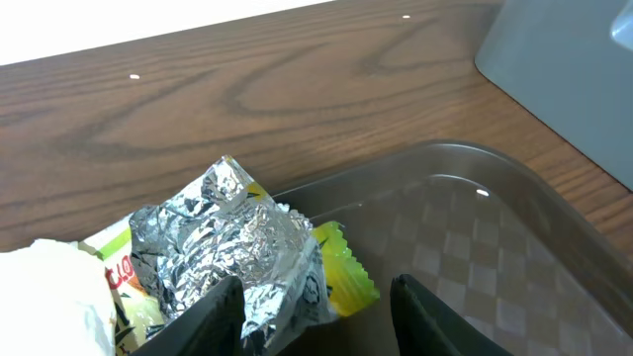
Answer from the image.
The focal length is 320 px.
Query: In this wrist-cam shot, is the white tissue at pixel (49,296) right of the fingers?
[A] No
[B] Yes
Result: A
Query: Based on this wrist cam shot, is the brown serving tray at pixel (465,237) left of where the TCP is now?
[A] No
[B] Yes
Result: A
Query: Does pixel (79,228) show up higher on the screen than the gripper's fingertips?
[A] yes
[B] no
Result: A
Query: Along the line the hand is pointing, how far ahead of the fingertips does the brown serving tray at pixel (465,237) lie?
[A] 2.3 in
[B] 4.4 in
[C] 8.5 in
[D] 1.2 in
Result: A
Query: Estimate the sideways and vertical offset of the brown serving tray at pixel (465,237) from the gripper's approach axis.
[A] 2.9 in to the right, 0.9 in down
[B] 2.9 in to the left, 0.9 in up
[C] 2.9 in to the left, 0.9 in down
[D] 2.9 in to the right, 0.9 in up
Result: A
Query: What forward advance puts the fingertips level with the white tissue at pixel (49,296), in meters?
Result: 0.010 m
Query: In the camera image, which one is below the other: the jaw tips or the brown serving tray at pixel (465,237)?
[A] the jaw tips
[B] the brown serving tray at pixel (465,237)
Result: A
